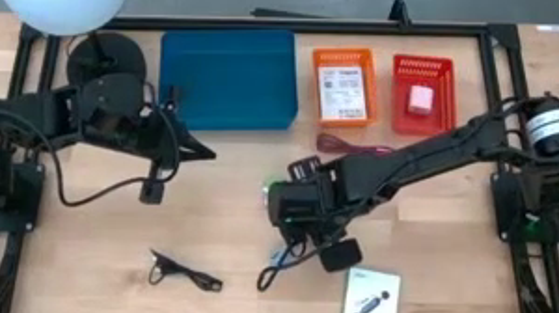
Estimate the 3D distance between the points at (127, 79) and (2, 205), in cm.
35.5
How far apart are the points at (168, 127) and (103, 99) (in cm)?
9.7
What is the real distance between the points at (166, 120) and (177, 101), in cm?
7.4
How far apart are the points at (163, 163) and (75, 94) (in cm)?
15.5
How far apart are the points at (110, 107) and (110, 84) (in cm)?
3.3
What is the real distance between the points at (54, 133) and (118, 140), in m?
0.089
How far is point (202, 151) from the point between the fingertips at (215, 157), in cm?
2.3
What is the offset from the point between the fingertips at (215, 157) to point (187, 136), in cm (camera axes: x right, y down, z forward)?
-3.9, -3.2, -3.5
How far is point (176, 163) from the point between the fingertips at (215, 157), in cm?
7.9
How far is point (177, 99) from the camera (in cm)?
87.2
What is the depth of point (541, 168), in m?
0.704
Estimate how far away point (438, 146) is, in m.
0.729
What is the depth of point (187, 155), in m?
0.883
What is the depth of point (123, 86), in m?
0.775
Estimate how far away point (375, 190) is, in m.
0.776
